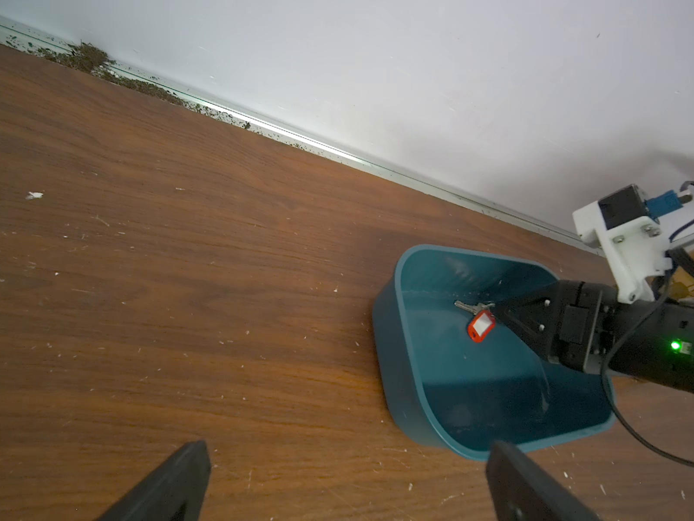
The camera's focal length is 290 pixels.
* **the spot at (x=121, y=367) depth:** 0.189 metres
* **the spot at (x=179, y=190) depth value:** 0.270 metres
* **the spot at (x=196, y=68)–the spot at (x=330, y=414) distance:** 0.358 metres
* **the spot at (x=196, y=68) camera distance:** 0.328 metres
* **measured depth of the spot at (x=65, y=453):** 0.158 metres
